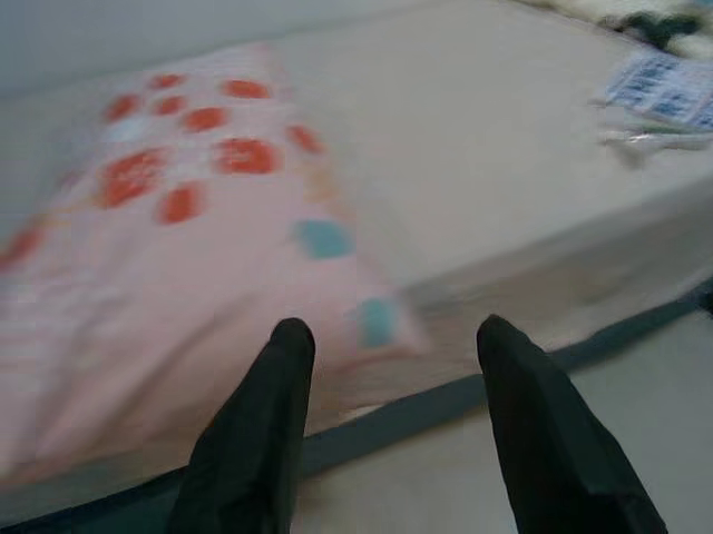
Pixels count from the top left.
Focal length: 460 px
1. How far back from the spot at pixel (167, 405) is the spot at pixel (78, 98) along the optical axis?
By about 533 mm.
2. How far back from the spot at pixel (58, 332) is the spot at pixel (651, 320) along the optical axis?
By about 528 mm.
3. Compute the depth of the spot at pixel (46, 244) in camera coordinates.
Somewhere near 411 mm.
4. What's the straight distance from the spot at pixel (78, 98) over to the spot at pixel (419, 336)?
About 910 mm apart.
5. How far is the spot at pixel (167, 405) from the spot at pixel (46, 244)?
Somewhere around 185 mm.
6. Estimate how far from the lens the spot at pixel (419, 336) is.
Close to 423 mm.
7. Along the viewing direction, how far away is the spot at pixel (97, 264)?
The depth is 391 mm.
